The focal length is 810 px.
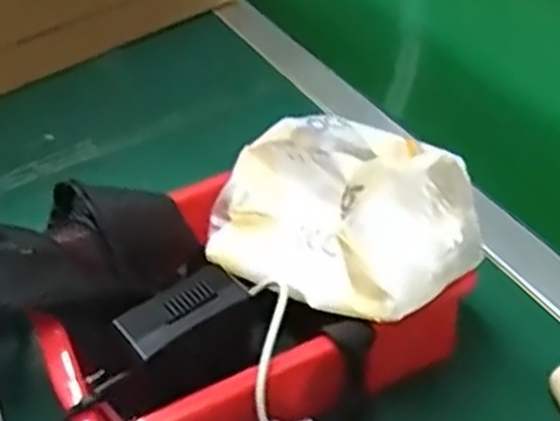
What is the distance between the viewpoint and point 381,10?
1.638m

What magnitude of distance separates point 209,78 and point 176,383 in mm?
426

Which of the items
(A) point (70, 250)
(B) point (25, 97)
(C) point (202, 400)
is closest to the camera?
(C) point (202, 400)

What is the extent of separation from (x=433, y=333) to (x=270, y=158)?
0.155m

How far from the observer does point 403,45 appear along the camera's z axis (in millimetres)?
1568

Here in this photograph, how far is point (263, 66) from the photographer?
82.4 centimetres

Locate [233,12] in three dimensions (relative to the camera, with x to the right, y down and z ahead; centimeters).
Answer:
(-5.4, -23.0, 94.4)

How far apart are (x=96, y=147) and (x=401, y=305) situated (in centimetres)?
40.3

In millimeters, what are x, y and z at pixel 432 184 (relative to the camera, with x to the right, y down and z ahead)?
(85, -14, 452)

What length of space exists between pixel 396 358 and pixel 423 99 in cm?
116.9

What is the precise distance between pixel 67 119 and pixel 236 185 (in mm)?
297

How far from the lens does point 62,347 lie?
476 mm

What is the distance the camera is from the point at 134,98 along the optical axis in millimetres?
769

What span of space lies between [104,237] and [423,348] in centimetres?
21.3

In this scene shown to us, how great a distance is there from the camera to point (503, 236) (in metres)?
0.526

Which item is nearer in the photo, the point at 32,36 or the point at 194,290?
the point at 194,290

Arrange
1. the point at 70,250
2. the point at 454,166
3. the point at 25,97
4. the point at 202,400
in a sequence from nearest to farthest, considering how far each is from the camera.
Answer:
1. the point at 202,400
2. the point at 454,166
3. the point at 70,250
4. the point at 25,97

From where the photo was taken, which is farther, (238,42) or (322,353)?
(238,42)

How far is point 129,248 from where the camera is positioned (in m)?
0.524

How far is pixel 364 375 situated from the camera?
1.532 ft

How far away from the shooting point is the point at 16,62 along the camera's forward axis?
0.841m

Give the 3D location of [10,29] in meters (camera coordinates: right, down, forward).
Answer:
(-0.270, -0.181, 0.808)

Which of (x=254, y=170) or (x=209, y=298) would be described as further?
(x=254, y=170)
